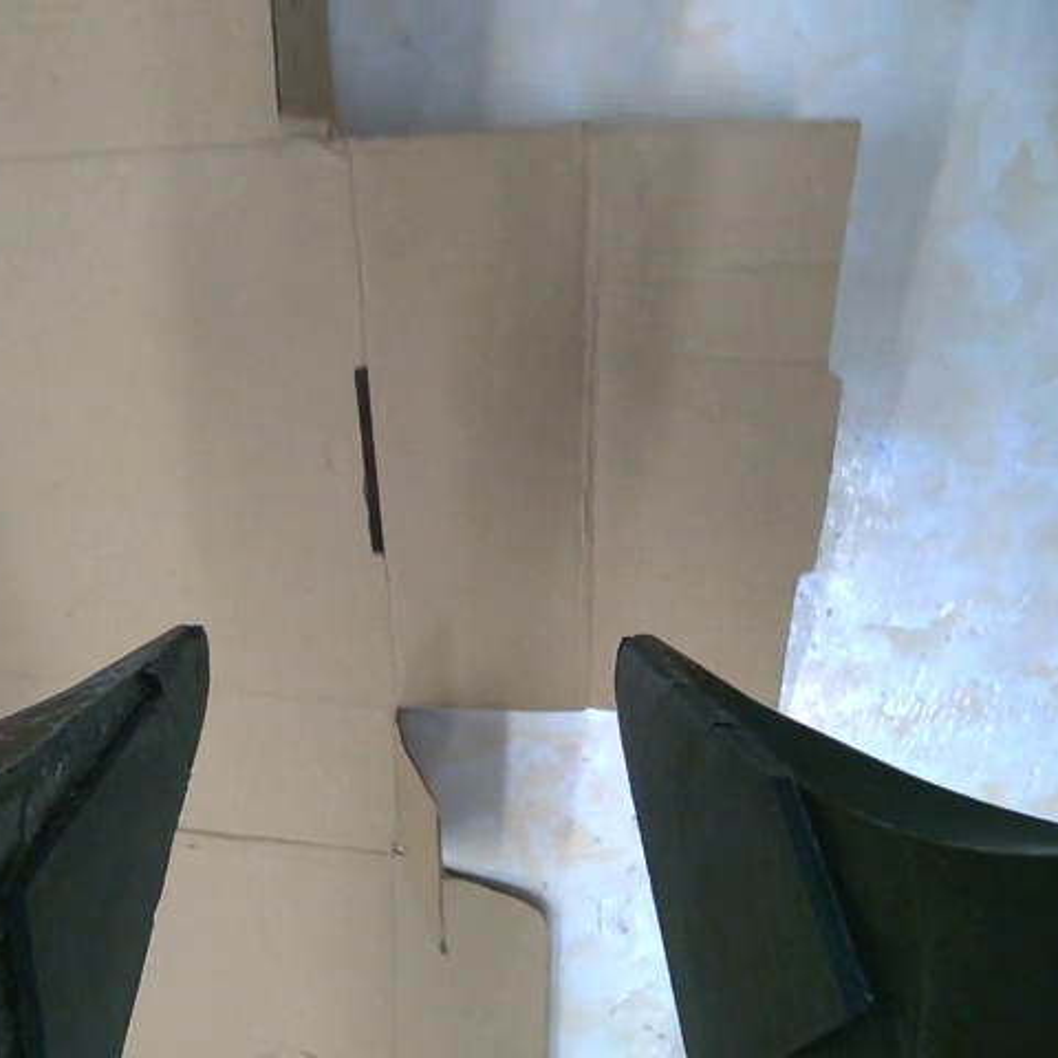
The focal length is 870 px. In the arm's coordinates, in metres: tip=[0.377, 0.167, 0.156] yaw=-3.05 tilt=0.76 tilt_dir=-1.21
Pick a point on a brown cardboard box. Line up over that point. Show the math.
Brown cardboard box: at (58, 303)
Spot straight below the gripper: (505, 545)
Offset right in the picture ≈ -0.143 m
Offset up in the picture ≈ 0.074 m
Picture right, in the arm's axes = (cos(yaw), sin(yaw)) = (cos(-3.05), sin(-3.05)) = (-0.996, -0.091)
Picture up, in the arm's axes = (-sin(yaw), cos(yaw)) = (0.091, -0.996)
Move = offset right · picture right + offset up · picture up = -0.143 · (-0.996, -0.091) + 0.074 · (0.091, -0.996) = (0.149, -0.061) m
Goal = tip + move = (0.377, 0.167) + (0.149, -0.061) = (0.526, 0.106) m
Length of the move = √(0.149² + (-0.061)²) = 0.161 m
Lined up before the move (within 0.02 m)? 0.161 ≥ 0.02, so no
